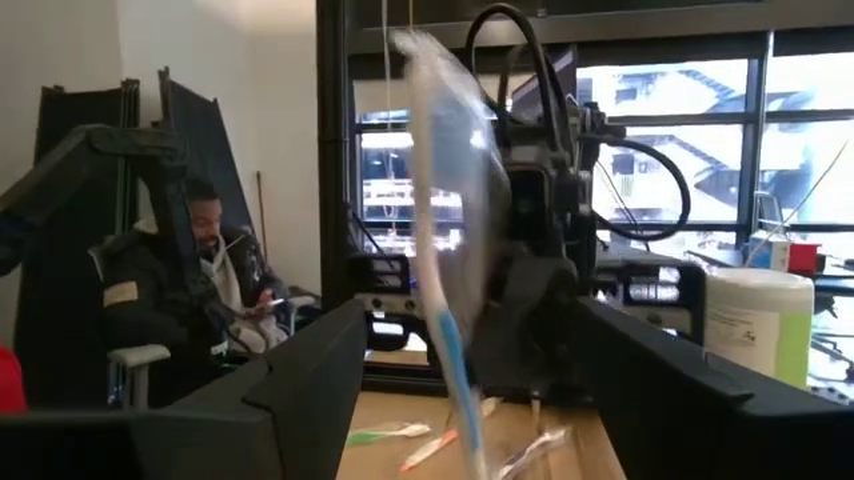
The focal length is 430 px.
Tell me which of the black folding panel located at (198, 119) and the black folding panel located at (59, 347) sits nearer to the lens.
The black folding panel located at (59, 347).
